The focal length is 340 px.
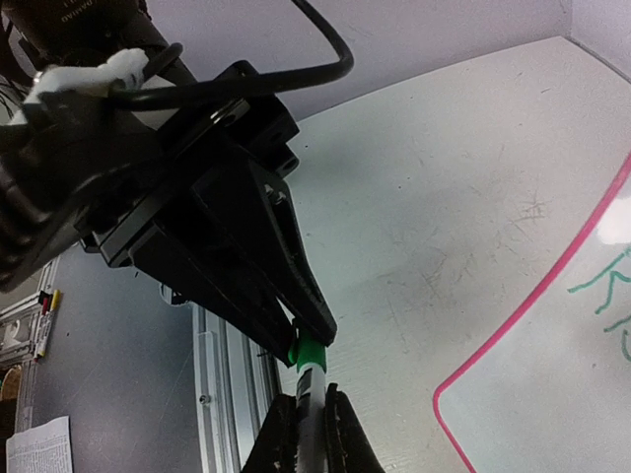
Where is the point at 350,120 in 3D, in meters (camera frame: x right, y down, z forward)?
(0.073, -0.200, 0.551)

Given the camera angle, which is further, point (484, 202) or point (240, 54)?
point (240, 54)

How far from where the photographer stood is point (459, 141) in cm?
43.7

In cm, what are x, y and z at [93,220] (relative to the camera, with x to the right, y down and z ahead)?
(-8.3, -0.7, 11.3)

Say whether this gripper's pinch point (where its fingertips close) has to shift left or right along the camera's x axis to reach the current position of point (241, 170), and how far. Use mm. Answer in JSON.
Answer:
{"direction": "left", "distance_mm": 25}

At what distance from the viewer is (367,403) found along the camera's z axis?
30.1 centimetres

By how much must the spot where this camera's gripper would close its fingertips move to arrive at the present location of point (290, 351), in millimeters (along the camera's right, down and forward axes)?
(-9, -7, 34)

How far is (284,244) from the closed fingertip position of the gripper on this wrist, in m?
0.058

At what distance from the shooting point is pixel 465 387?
0.686 feet

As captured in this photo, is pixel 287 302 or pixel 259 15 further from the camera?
pixel 259 15

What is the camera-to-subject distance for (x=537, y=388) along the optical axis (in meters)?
0.157

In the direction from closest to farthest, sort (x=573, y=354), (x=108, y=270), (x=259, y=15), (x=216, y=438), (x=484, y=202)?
1. (x=573, y=354)
2. (x=216, y=438)
3. (x=484, y=202)
4. (x=259, y=15)
5. (x=108, y=270)

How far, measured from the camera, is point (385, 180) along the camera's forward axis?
1.477 ft

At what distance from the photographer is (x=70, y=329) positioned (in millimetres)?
508

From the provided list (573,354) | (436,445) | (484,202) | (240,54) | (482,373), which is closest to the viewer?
(573,354)

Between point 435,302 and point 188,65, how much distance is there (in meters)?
0.515

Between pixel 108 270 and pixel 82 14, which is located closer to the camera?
pixel 82 14

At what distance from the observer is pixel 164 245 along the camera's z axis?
0.114 metres

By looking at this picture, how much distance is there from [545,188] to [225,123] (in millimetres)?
396

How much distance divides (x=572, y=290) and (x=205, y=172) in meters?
0.186

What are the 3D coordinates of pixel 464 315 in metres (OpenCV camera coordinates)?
(0.158, 0.077, 0.312)

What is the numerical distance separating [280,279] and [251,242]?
1.7 cm

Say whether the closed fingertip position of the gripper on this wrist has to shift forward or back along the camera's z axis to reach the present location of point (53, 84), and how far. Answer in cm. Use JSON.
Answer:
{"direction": "back", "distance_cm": 4.8}

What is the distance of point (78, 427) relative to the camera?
1.264 feet

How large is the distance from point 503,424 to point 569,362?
0.236 ft

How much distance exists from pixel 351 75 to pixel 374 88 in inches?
2.16

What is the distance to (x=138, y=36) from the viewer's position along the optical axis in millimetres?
127
